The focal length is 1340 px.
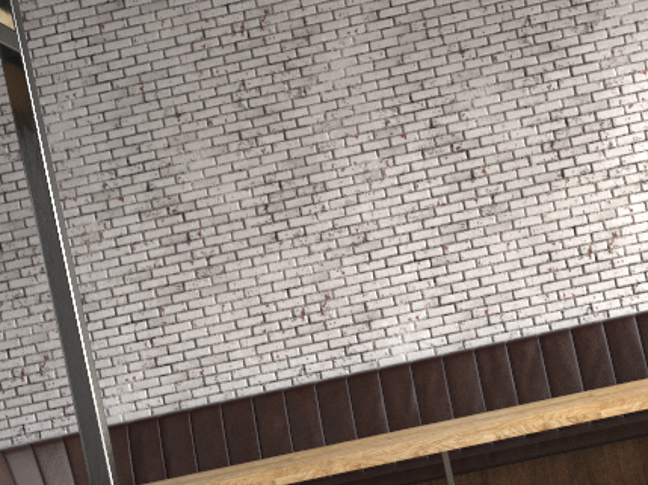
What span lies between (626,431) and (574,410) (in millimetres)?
1266

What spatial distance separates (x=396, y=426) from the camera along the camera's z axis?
883 cm

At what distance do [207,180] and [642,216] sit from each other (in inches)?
121

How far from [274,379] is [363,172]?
159 cm

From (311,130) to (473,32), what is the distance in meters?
1.33

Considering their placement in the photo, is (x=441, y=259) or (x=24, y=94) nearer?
(x=24, y=94)

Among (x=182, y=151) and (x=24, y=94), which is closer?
(x=24, y=94)

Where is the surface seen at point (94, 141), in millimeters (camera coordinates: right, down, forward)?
(-1624, -715, 9785)

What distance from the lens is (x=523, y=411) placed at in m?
7.51

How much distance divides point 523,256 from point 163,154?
2.65 meters

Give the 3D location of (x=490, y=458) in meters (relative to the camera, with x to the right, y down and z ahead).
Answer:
(1.04, 1.35, 8.27)

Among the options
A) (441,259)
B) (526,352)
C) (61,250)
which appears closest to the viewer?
(61,250)

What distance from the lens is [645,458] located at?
8.16 m

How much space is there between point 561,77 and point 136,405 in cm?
379

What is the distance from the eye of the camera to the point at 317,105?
9568mm

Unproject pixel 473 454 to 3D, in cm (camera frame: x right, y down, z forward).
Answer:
(94, 133, 831)

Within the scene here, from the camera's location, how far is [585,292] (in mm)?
9229

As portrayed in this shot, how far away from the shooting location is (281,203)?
377 inches

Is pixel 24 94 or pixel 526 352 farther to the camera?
pixel 526 352

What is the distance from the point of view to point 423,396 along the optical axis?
8.85 m

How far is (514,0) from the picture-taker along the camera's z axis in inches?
370

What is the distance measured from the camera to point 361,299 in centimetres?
946

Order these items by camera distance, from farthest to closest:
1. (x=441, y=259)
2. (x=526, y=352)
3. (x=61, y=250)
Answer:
(x=441, y=259), (x=526, y=352), (x=61, y=250)
